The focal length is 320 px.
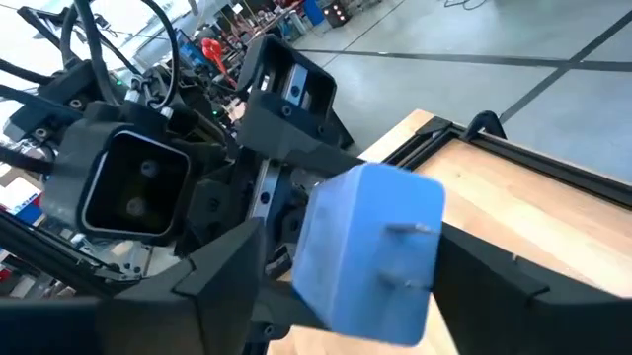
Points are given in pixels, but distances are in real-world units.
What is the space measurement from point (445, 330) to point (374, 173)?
1.349ft

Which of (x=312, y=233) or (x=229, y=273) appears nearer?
(x=229, y=273)

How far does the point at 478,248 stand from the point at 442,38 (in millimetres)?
3655

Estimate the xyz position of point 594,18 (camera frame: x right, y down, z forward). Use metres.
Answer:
(1.799, -1.009, 2.044)

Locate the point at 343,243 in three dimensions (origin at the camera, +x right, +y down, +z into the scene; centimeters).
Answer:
(0.7, 1.7, 8.2)

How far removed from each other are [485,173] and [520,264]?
0.55 m

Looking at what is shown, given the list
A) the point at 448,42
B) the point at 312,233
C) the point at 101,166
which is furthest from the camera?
the point at 448,42

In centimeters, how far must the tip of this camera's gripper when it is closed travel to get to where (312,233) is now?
1.3

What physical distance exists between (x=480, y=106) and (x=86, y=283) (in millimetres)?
2240

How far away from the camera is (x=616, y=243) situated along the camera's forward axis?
366 mm

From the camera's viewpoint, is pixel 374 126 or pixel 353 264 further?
pixel 374 126

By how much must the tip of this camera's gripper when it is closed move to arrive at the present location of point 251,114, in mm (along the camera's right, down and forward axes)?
(-40, -47, 39)

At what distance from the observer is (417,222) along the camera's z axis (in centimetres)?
8.6

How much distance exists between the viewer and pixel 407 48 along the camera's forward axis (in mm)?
3602

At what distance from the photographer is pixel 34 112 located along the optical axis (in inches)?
6.80

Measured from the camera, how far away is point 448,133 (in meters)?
0.67

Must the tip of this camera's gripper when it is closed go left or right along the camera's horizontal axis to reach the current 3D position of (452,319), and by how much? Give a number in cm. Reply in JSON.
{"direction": "right", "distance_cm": 2.7}

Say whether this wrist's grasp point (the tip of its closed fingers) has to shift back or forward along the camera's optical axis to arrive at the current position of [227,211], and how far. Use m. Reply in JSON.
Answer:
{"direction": "forward", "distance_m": 0.055}

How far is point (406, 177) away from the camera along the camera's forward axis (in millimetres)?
87

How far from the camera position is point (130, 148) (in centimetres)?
14.3

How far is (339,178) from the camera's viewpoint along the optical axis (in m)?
0.10

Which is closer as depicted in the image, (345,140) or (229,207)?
(229,207)

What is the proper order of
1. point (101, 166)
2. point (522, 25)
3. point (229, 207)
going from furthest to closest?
1. point (522, 25)
2. point (229, 207)
3. point (101, 166)

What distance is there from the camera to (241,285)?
82 mm

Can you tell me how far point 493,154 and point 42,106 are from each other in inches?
24.25

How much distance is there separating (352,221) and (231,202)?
0.10 m

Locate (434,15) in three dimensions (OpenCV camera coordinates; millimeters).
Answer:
(1451, -1946, 3866)
